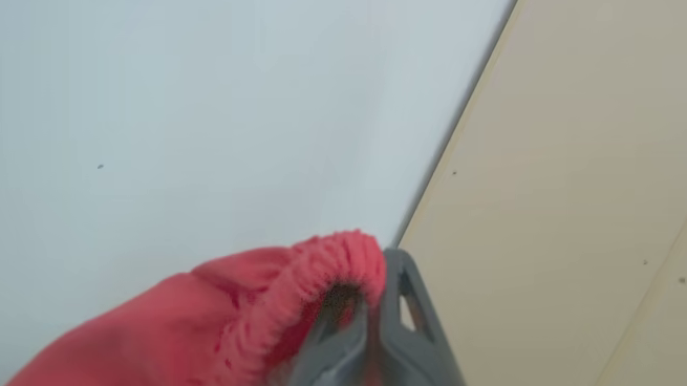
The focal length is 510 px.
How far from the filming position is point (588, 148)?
2.368 feet

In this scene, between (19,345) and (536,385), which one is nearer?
(19,345)

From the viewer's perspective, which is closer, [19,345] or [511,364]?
[19,345]

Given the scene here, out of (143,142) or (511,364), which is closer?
(143,142)

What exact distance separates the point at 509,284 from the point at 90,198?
1.850 feet

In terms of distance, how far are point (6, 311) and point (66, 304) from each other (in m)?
0.064

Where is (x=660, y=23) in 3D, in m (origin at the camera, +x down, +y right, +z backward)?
(-0.234, 0.438, -0.707)

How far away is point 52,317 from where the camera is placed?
0.605 m

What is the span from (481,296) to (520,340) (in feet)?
0.276

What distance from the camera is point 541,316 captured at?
0.714 metres

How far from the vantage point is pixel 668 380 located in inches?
25.75

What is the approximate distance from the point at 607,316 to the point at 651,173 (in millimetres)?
208

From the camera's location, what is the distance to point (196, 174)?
1.880ft

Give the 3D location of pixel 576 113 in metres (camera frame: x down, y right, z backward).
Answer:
(-0.113, 0.335, -0.732)

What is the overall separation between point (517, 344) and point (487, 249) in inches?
5.79

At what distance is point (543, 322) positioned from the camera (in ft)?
2.334

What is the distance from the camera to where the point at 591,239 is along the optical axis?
70.8 centimetres

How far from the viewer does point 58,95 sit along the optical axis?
530mm

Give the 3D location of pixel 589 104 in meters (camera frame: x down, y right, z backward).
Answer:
(-0.126, 0.351, -0.726)

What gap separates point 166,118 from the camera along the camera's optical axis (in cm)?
53.4

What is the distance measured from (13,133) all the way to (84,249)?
155 millimetres
